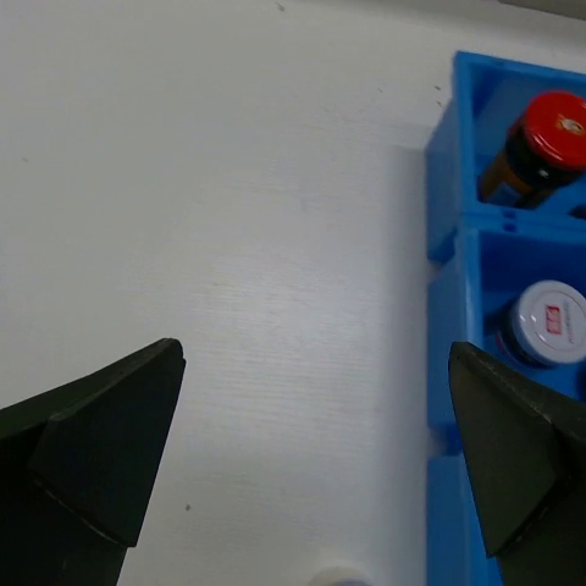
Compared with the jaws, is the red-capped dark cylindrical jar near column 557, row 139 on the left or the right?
The answer is right.
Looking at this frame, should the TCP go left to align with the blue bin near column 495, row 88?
No.
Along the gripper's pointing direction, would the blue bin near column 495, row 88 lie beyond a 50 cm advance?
No.
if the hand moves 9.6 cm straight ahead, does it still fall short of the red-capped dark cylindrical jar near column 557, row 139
Yes.
